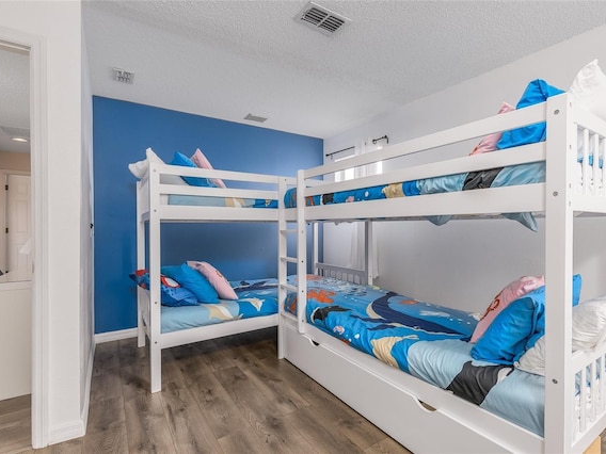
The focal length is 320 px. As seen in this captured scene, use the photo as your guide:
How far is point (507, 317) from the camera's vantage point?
1301 millimetres

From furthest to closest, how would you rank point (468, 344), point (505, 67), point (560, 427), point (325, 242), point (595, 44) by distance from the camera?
1. point (325, 242)
2. point (505, 67)
3. point (595, 44)
4. point (468, 344)
5. point (560, 427)

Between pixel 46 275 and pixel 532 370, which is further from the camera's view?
pixel 46 275

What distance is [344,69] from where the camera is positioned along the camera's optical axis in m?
2.63

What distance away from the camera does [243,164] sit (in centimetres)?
404

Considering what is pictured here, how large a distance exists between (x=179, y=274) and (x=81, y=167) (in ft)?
3.50

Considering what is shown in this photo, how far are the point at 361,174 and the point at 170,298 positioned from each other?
2.52 m

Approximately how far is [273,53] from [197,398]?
2.46m

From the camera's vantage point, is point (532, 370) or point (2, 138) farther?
point (2, 138)

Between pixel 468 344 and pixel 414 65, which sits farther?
pixel 414 65

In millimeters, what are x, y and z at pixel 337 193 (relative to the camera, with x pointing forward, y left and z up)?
(2080, -229, 218)

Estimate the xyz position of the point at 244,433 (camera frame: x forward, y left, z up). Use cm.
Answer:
(174, 31, -111)

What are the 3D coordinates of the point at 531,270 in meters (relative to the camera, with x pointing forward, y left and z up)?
(2.34, -1.72, -0.32)

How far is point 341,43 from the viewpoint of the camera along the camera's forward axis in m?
2.25

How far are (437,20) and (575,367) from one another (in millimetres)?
2003

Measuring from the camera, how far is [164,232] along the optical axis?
3.54 metres

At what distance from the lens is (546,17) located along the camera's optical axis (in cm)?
193

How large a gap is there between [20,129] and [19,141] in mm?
354

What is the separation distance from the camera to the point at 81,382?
1848 mm

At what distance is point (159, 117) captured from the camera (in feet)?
11.6

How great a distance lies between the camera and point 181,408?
6.55 ft

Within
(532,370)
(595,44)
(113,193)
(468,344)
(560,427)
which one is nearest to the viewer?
(560,427)

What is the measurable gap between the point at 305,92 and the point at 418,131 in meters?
1.21
